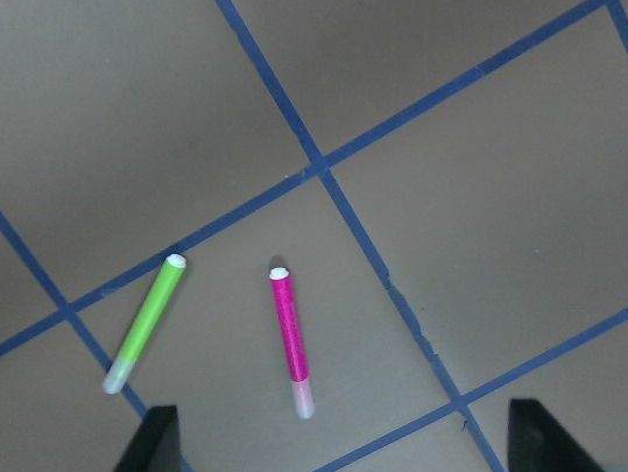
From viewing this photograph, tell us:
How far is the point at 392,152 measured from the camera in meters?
0.410

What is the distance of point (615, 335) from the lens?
0.455 metres

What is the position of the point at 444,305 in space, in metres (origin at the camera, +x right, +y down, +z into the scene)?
(0.106, 0.057, 0.444)

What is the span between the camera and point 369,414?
471 mm

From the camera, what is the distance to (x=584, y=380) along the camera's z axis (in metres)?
0.466

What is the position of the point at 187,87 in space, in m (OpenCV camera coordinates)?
(-0.093, -0.109, 0.394)

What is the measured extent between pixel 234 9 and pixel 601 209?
12.43 inches

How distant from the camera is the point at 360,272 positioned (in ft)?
1.428

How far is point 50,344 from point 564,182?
432 millimetres

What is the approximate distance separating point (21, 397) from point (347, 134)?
353mm

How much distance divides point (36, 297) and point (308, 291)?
0.220 metres

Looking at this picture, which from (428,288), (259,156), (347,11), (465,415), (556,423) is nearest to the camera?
(556,423)

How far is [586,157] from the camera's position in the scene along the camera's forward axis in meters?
0.414

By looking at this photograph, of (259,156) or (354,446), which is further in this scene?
(354,446)

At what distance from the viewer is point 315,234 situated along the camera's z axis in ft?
1.398

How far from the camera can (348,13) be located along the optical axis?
382mm

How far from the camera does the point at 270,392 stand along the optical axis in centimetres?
46.3

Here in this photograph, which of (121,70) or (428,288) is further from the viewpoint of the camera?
(428,288)

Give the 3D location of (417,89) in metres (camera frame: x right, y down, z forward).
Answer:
(0.076, -0.108, 0.397)

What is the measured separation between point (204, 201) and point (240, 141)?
5.4cm

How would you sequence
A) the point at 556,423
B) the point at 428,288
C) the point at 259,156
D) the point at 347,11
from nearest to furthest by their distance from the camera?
the point at 556,423 < the point at 347,11 < the point at 259,156 < the point at 428,288

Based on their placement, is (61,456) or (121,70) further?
(61,456)

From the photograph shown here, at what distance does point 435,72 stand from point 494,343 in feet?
0.736
